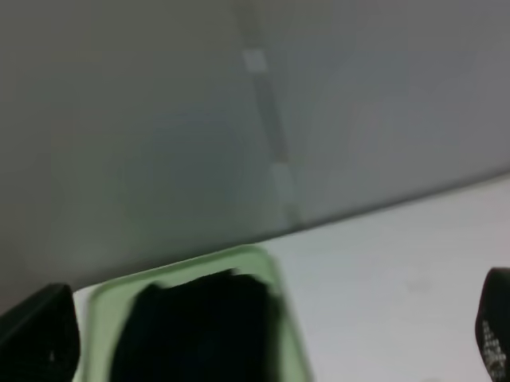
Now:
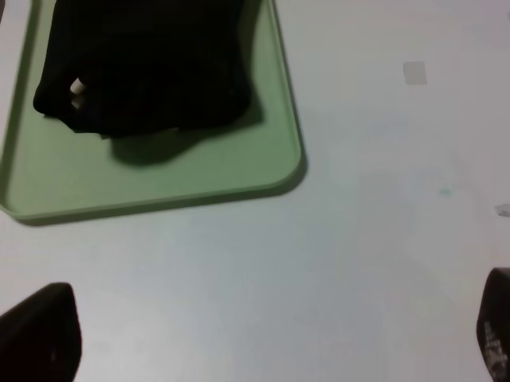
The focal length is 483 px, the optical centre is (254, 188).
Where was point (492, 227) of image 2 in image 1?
out of view
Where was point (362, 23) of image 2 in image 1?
[376, 352]
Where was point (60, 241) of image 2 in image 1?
out of view
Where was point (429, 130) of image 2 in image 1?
out of view
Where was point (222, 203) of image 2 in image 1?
out of view
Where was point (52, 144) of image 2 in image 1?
out of view
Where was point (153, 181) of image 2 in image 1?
out of view
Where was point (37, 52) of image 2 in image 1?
out of view
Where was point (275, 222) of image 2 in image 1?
out of view
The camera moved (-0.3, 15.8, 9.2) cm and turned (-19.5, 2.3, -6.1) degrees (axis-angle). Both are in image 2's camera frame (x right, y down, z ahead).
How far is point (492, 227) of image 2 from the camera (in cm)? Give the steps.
Same point in image 1: out of view, so can't triangulate
Estimated depth ≈ 34.4 cm
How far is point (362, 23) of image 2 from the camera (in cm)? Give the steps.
Same point in image 1: (376, 352)
Lens distortion: small
Without the rotation = (376, 352) rotated by (19.5, -2.3, 6.1) degrees = (341, 191)
Parallax in y = 191 - 23 = 168 px
Pixels from centre = 191 - 188 = 3 px
Depth = (focal length * move down - pixels from centre * move ahead) / parallax = (483 * 15.8 - 3 * 9.2) / 168 = (7631.4 - 27.6) / 168 = 7603.8 / 168 = 45.3 cm
